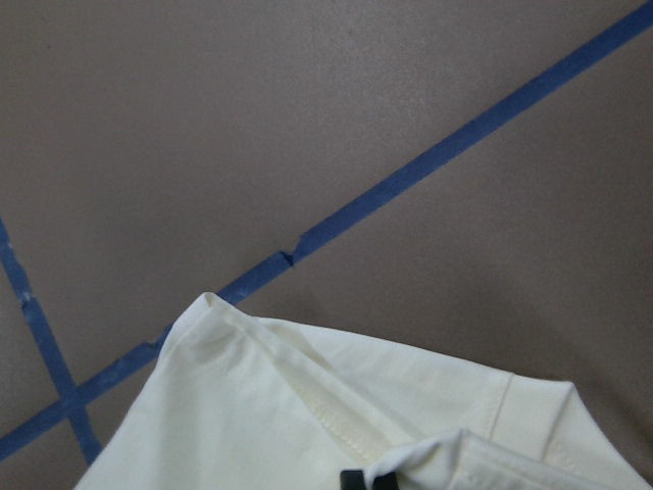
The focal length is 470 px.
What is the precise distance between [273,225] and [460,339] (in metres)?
0.10

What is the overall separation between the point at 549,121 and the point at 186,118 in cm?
17.5

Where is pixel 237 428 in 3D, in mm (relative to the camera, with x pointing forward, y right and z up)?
(202, -39, -79)

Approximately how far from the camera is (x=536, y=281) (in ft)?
0.64

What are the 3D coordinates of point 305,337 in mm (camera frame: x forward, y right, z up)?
(200, -9, -40)

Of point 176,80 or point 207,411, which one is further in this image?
point 176,80

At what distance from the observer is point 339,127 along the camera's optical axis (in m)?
0.23

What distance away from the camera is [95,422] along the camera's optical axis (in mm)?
223

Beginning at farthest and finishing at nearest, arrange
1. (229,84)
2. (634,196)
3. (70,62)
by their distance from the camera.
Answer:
(70,62), (229,84), (634,196)

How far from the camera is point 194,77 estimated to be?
249mm

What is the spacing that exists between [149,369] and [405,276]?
0.13 metres

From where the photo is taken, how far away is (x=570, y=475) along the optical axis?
0.16m

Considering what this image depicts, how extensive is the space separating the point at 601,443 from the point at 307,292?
0.420 ft

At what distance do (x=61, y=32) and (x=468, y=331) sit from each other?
277 mm

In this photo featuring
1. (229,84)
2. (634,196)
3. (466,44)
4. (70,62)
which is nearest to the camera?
(634,196)

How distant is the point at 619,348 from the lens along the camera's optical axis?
18.4 centimetres

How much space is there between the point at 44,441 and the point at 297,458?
12.9cm

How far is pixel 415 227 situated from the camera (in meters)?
0.21

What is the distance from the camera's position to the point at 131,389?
8.76 inches

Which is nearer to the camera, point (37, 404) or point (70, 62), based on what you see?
point (37, 404)

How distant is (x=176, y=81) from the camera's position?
25.1 centimetres

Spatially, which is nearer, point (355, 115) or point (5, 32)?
point (355, 115)

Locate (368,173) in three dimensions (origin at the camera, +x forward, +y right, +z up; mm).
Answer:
(219, 19, 33)
